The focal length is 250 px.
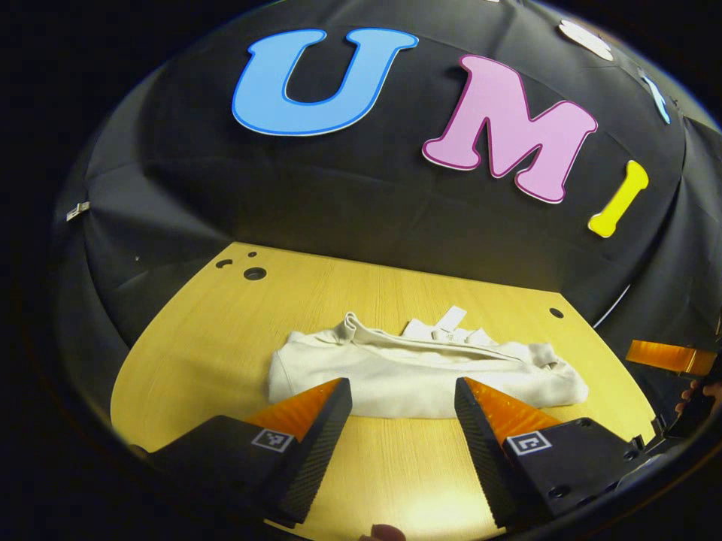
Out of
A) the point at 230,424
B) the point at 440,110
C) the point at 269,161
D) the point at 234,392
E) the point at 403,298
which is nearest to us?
the point at 230,424

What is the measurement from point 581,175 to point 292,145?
0.628m

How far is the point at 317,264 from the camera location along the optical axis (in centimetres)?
60.0

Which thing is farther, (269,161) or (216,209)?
(216,209)

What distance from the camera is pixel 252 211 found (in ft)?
1.763

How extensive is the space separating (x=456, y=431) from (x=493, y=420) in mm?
225

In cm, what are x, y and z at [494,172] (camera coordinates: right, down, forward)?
(25.4, -22.7, 38.9)

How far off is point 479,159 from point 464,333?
39.1cm

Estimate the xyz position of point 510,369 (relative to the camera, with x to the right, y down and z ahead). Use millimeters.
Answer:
(241, 190, 314)

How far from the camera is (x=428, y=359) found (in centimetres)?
35.6

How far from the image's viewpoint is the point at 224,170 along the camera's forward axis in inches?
17.35

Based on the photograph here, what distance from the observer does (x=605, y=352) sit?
339mm

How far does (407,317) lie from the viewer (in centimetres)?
46.9

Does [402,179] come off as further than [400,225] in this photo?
No

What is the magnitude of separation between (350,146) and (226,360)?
0.467m

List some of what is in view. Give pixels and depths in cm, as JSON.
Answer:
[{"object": "wooden table", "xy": [211, 330], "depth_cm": 36.2}, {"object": "white tag", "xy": [452, 317], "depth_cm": 47.5}, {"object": "cream garment", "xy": [418, 372], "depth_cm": 29.4}]

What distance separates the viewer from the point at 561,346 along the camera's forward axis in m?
0.381

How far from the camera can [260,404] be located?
0.258 meters
